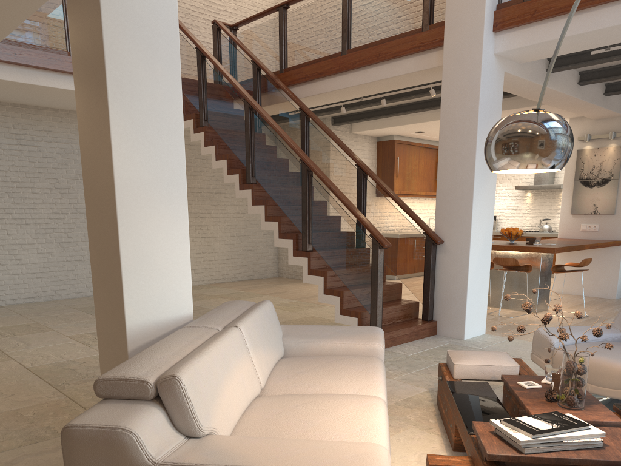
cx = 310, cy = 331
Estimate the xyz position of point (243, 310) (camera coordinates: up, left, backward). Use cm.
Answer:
(14, 43, -338)

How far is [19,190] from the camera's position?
774 centimetres

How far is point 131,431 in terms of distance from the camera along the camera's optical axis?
5.77ft

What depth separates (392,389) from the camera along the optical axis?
4094 mm

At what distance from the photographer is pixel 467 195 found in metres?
5.41

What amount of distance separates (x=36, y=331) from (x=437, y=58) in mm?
5408

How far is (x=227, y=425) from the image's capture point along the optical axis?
224cm

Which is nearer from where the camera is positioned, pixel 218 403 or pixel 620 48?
pixel 218 403

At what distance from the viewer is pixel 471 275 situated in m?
5.58

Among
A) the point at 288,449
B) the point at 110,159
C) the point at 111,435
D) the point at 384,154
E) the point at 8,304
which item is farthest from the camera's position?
the point at 384,154

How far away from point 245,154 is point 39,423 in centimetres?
412

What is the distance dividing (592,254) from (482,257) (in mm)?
3938

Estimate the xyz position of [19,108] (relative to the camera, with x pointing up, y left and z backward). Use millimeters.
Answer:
(3198, 4167, -7576)

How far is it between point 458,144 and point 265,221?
2.30 metres

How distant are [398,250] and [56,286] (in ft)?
18.0

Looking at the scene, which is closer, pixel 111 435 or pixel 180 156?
pixel 111 435

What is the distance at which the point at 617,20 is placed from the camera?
4412mm

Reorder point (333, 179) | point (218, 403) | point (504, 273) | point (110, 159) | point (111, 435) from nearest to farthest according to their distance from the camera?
point (111, 435) < point (218, 403) < point (110, 159) < point (333, 179) < point (504, 273)

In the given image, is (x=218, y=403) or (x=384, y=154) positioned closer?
(x=218, y=403)

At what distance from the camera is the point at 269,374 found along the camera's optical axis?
309 cm

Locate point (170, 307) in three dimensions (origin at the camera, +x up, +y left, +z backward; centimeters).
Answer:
(14, 86, -323)

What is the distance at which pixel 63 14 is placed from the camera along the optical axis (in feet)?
21.3

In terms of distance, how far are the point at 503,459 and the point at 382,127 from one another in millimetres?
8468
